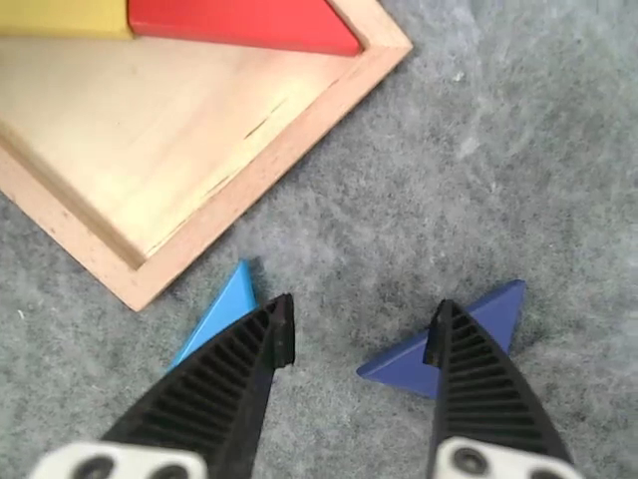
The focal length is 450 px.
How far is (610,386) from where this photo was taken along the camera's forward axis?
174mm

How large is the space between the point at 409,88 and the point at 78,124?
0.107 meters

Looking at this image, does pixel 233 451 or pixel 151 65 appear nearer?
pixel 233 451

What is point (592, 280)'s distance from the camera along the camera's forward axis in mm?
168

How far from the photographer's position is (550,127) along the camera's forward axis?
0.159 metres

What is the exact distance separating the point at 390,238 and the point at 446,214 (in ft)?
0.071

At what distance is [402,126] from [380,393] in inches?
3.76

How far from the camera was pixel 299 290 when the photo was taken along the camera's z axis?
156 millimetres

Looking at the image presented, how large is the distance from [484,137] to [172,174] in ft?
0.348

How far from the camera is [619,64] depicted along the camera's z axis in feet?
0.521

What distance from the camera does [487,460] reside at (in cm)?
7.5

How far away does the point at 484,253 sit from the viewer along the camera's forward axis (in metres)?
0.163

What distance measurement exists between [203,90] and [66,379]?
0.348 feet

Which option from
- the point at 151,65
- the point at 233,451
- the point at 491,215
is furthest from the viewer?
the point at 491,215

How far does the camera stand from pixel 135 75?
0.141 m

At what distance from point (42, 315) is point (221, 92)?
3.69 inches

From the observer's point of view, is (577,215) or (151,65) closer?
(151,65)

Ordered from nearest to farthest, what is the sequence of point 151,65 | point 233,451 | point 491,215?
point 233,451 → point 151,65 → point 491,215

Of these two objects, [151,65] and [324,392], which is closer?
[151,65]

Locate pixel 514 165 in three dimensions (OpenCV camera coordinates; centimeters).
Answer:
(6.6, -2.6, 15.9)

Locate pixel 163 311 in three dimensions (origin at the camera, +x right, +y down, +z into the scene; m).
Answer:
(-0.056, 0.024, 0.152)

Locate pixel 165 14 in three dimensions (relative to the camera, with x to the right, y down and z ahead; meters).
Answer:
(-0.048, -0.067, 0.134)

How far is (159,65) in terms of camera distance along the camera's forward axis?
0.141 m
